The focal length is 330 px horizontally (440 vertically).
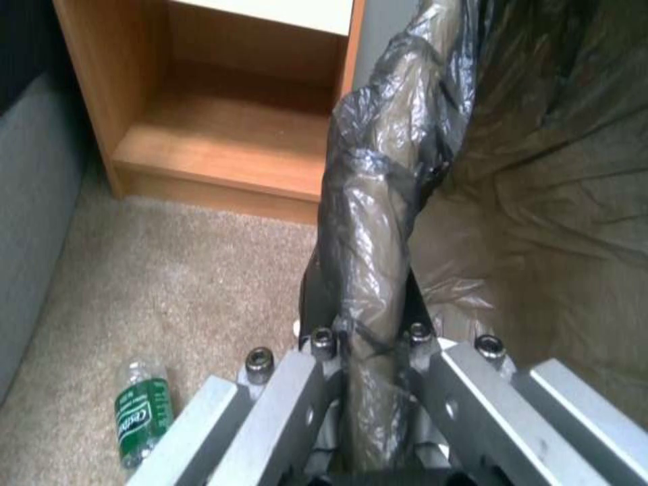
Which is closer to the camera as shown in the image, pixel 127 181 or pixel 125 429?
pixel 125 429

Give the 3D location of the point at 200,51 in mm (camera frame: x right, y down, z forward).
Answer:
(-281, -339, 771)

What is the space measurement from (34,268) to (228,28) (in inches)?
20.32

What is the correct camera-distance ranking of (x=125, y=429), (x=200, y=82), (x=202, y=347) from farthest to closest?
(x=200, y=82), (x=202, y=347), (x=125, y=429)

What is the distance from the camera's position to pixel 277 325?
0.546 m

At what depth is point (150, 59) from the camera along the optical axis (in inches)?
26.41

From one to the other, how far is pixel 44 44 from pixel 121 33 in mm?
117

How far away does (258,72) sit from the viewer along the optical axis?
0.793 metres

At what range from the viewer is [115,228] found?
592 millimetres

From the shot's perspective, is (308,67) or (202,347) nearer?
(202,347)

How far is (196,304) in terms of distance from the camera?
543 mm

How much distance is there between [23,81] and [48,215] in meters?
0.150

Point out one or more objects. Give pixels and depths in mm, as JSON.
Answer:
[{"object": "small green bottle", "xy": [141, 413], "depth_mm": 392}]

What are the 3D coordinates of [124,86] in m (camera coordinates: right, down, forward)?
(-0.356, -0.217, 0.598)

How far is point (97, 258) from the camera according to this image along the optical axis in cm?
55.9

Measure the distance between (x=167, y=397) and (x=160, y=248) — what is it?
0.233m

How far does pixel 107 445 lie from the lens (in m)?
0.424

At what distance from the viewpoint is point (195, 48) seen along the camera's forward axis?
0.767 m
